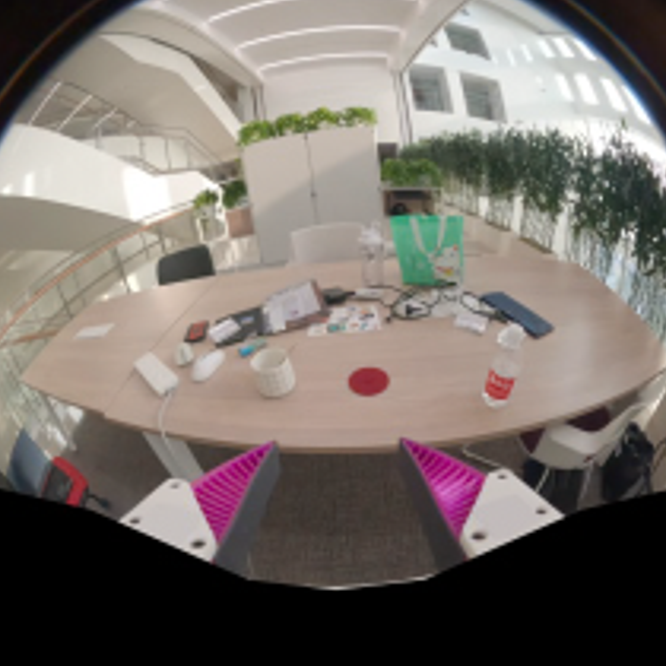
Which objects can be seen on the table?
A cup, a bottle with a red label, a red disc, a green bag, a computer mouse, cables and papers.
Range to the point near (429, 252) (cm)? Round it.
The point near (429, 252) sits about 89 centimeters away.
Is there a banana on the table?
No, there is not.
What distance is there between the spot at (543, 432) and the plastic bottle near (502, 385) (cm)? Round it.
Best guess: 19 centimeters.
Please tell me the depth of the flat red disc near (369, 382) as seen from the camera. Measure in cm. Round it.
Looks like 60 centimeters.
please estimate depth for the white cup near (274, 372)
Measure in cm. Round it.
Maybe 55 centimeters.
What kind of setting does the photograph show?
The photograph shows a bright, modern indoor office space with a large table.
